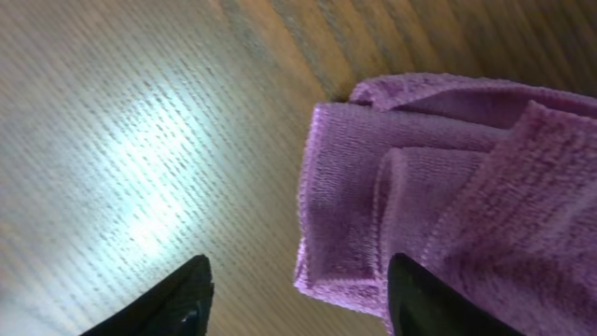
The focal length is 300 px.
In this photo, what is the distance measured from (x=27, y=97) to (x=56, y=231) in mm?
70

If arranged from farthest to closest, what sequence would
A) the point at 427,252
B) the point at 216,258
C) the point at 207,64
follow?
1. the point at 216,258
2. the point at 207,64
3. the point at 427,252

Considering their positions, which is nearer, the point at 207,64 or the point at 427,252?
the point at 427,252

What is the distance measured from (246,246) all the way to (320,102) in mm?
80

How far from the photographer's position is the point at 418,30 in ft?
0.41

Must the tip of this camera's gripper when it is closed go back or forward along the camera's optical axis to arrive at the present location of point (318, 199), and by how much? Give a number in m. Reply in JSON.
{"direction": "forward", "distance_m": 0.024}

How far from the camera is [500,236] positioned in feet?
0.36

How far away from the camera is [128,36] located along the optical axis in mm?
135

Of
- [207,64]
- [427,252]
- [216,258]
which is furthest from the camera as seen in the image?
[216,258]

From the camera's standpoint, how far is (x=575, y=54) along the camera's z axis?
12.3cm

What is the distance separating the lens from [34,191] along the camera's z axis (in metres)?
0.16

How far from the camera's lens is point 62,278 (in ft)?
0.55

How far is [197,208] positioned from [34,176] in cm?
8.6

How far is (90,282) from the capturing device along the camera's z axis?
166 millimetres

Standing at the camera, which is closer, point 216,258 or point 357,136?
point 357,136

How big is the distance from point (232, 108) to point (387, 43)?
0.07 m

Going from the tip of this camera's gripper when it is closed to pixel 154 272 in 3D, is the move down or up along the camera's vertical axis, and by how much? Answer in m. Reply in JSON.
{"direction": "down", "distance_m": 0.022}

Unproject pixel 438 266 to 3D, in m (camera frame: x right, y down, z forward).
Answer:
(0.055, 0.038, 0.115)

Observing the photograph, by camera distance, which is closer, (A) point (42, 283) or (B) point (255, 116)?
(B) point (255, 116)

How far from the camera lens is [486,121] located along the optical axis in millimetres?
120

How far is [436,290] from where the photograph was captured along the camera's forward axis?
0.07 m

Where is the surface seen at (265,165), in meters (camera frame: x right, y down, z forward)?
(-0.014, 0.000, 0.143)

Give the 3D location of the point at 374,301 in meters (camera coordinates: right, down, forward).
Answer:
(0.033, 0.057, 0.128)

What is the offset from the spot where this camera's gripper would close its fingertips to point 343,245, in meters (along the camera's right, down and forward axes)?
(0.019, -0.003, 0.026)

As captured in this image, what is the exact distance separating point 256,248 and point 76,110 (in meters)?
0.11

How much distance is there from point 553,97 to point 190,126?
0.509 feet

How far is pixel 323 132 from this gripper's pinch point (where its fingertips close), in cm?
5.4
